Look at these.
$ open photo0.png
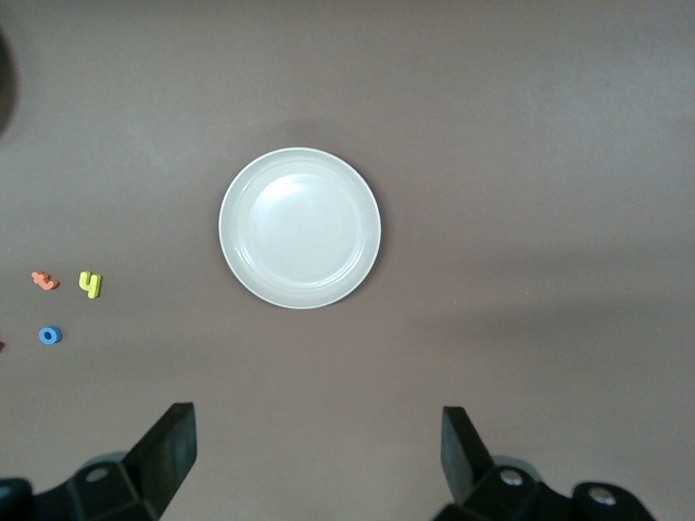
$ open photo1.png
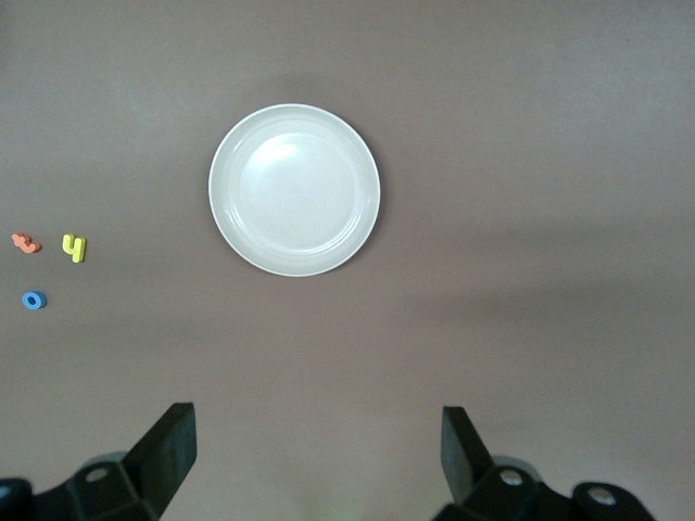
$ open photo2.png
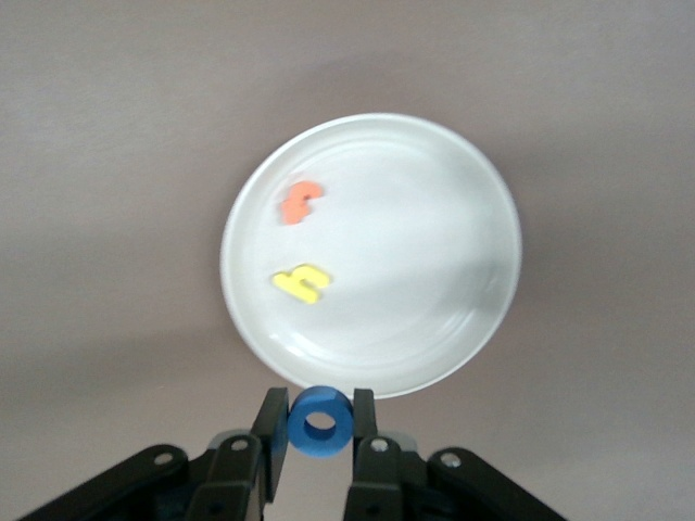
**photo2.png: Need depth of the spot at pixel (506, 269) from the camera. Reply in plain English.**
In camera coordinates, the spot at pixel (506, 269) has a depth of 0.292 m.

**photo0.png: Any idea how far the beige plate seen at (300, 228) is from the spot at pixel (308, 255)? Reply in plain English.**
The beige plate seen at (300, 228) and the spot at pixel (308, 255) sit about 0.036 m from each other.

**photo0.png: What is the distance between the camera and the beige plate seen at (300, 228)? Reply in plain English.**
In camera coordinates, the beige plate seen at (300, 228) has a depth of 0.531 m.

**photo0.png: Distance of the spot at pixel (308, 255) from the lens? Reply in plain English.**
The z-distance from the camera to the spot at pixel (308, 255) is 0.537 m.

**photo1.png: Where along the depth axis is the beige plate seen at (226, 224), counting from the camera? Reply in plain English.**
The camera is separated from the beige plate seen at (226, 224) by 0.504 m.

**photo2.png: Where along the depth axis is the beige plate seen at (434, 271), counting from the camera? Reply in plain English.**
Seen from the camera, the beige plate seen at (434, 271) lies at a depth of 0.304 m.

